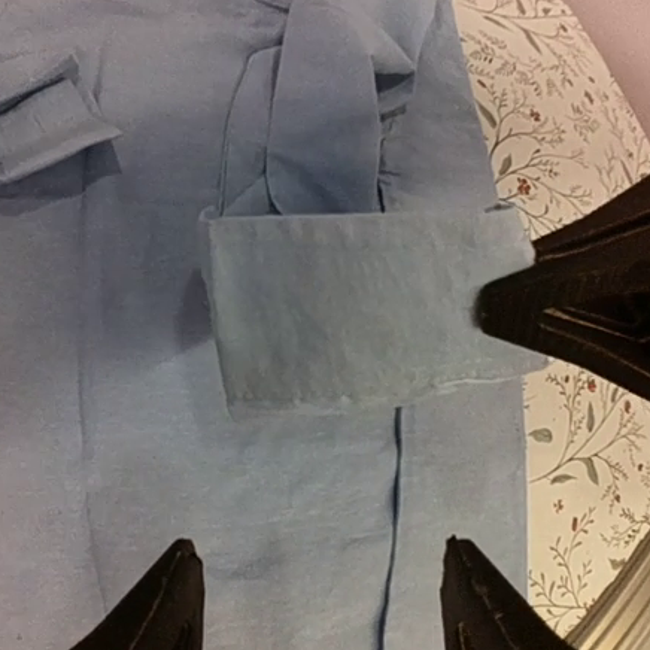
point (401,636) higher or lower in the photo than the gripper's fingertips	Lower.
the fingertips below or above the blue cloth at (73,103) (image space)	Below.
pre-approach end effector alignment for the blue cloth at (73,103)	Left by 13.1 centimetres, then up by 8.4 centimetres.
